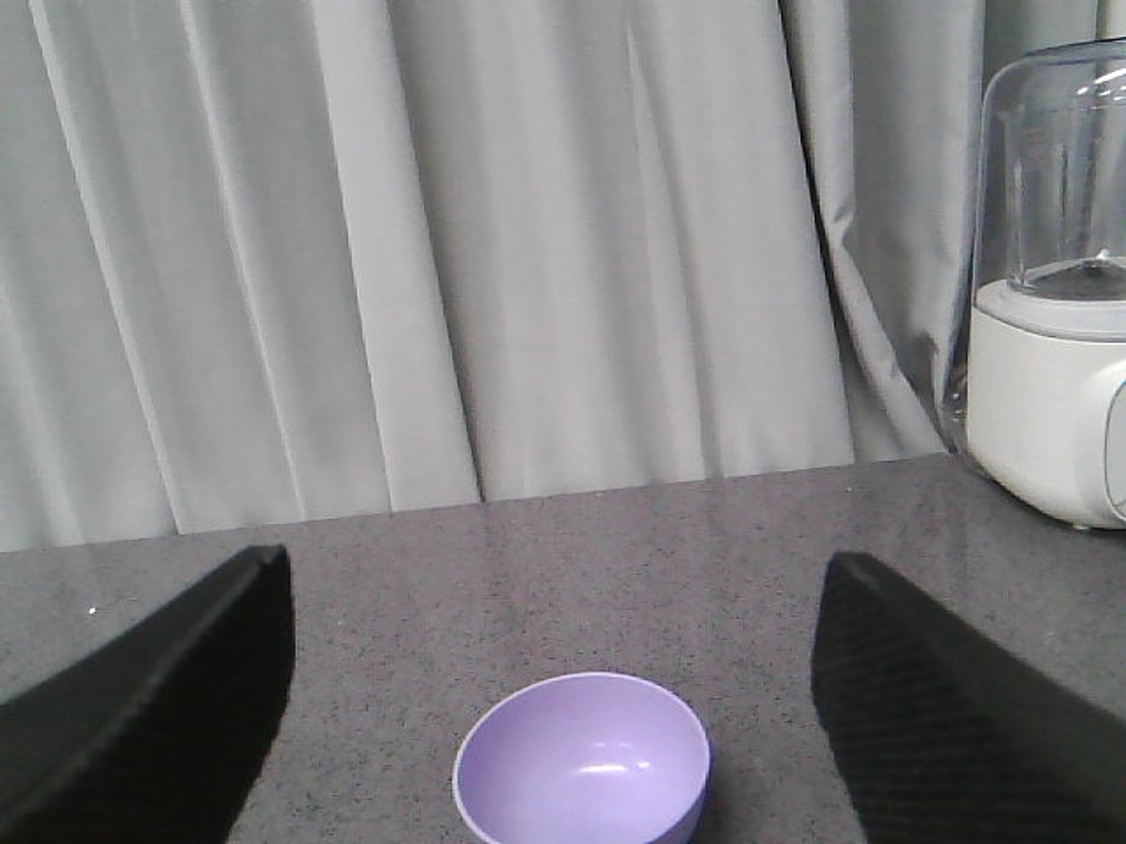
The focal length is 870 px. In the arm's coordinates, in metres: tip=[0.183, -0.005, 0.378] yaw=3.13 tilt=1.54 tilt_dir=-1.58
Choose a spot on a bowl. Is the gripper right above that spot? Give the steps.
Bowl: at (583, 763)
Where the gripper would land: below the image
Error right in the image ~ -0.016 m
Error up in the image ~ 0.283 m
Image right, in the arm's axes = (cos(yaw), sin(yaw)) = (cos(3.13), sin(3.13)) = (-1.000, 0.012)
Image up, in the arm's axes = (-sin(yaw), cos(yaw)) = (-0.012, -1.000)
Move = error right * image right + error up * image up = -0.016 * (-1.000, 0.012) + 0.283 * (-0.012, -1.000) = (0.013, -0.283) m
New position = tip + move = (0.183, -0.005) + (0.013, -0.283) = (0.196, -0.288) m
Length of the move = sqrt(0.013**2 + (-0.283)**2) = 0.283 m
Lined up (within 0.02 m)? 0.283 >= 0.02, so no
